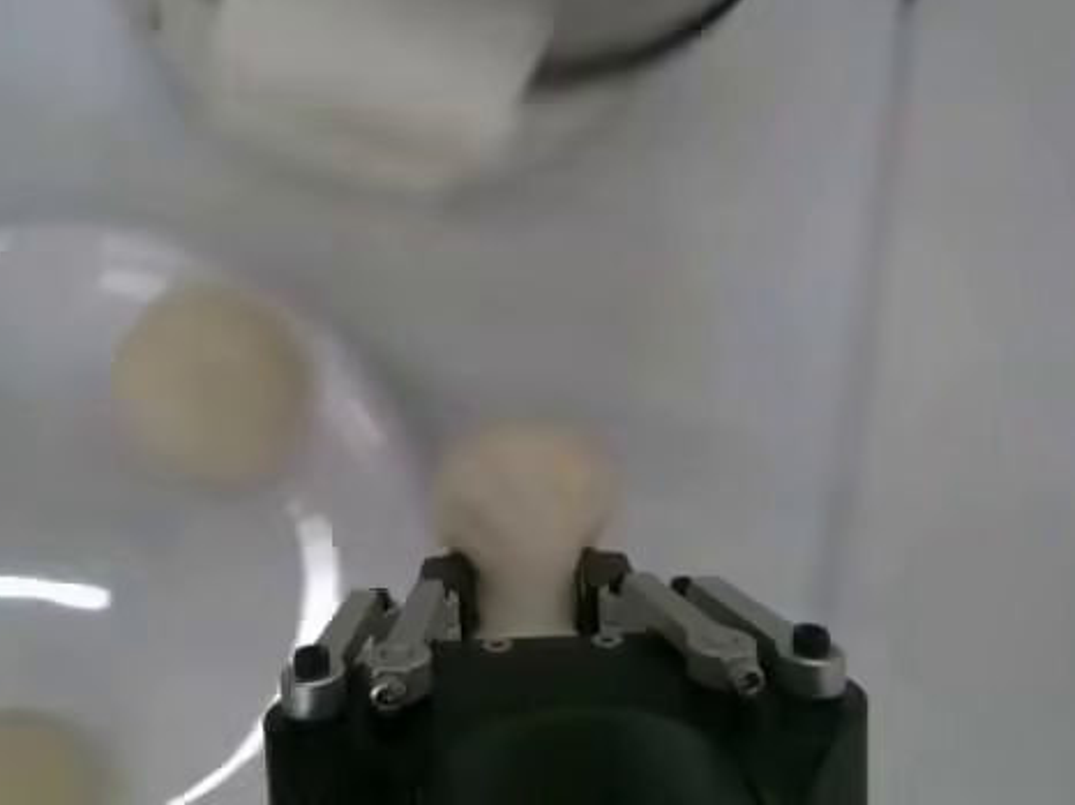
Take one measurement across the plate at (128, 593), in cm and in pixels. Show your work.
Real size ≈ 23.0 cm
Opposite edges: (84, 229), (84, 727)
Size in the image = 727 - 229 = 498 px
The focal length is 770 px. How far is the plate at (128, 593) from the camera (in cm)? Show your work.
Depth = focal length · real size / size in the image = 770 · 23.0 / 498 = 35.6 cm
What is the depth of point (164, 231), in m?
0.374
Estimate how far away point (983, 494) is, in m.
0.493
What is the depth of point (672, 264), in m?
0.459
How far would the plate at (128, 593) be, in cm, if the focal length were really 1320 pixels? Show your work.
Depth = focal length · real size / size in the image = 1320 · 23.0 / 498 = 61.0 cm
